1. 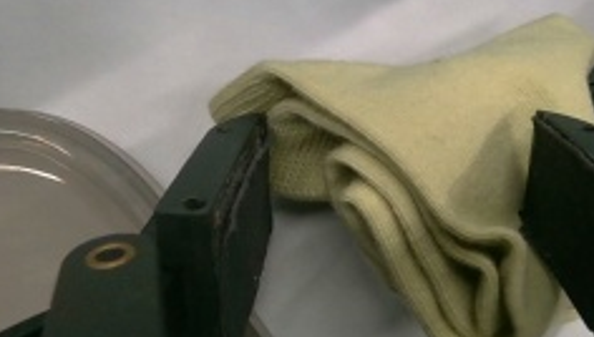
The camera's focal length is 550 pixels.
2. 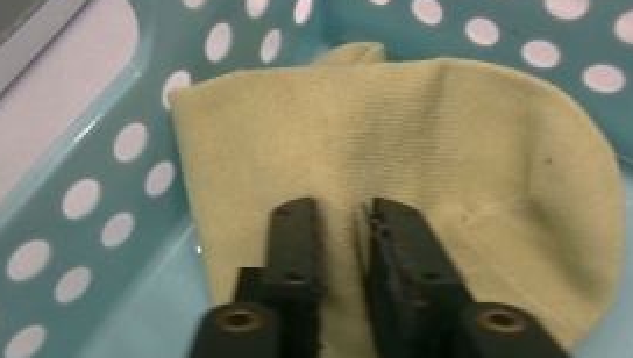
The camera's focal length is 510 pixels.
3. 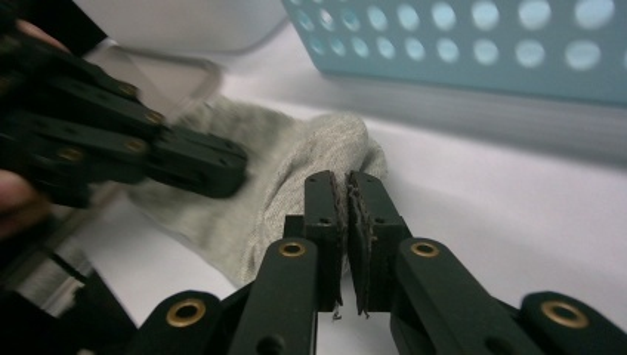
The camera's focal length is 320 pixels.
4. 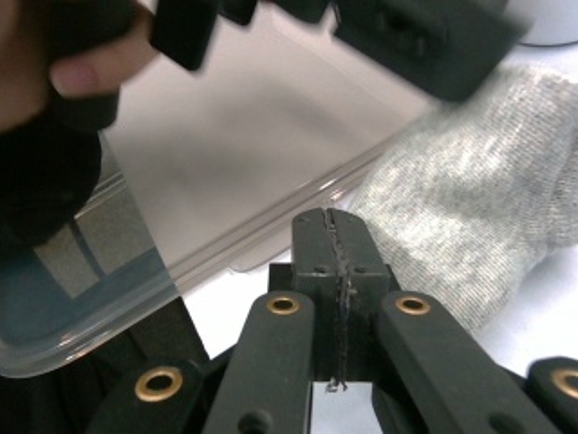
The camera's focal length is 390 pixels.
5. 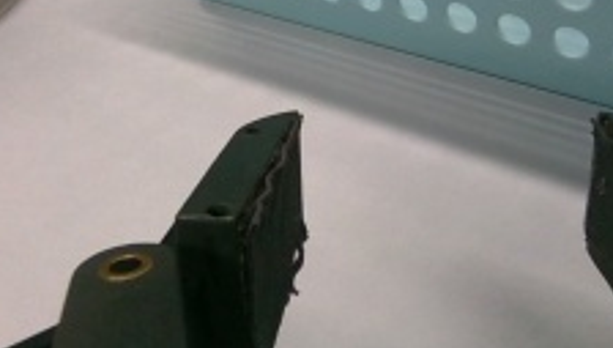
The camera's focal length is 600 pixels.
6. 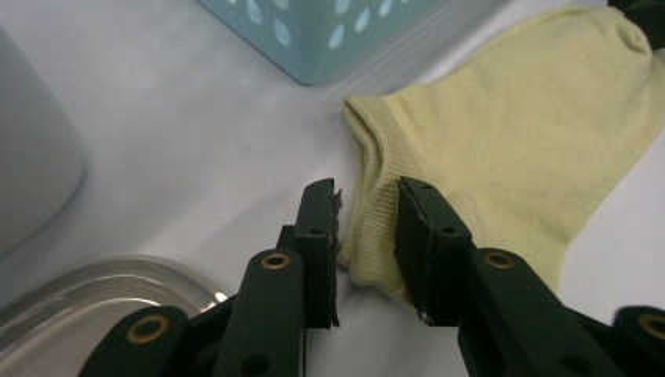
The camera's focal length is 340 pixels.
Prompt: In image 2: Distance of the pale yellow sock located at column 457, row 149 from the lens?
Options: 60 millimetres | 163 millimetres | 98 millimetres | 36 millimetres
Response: 98 millimetres

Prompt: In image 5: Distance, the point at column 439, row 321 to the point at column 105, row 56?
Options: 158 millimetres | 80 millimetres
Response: 158 millimetres

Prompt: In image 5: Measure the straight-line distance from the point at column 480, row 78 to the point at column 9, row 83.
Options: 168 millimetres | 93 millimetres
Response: 168 millimetres

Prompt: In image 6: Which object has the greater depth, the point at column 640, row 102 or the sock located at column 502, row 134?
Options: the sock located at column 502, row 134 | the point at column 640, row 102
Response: the point at column 640, row 102

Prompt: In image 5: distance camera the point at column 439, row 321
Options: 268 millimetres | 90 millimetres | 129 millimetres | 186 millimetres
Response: 129 millimetres

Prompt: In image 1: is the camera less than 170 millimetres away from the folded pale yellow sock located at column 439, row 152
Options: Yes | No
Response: Yes

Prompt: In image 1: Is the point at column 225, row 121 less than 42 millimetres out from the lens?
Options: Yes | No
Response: No

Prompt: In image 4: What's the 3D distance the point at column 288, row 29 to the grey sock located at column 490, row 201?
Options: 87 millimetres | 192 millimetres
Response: 192 millimetres

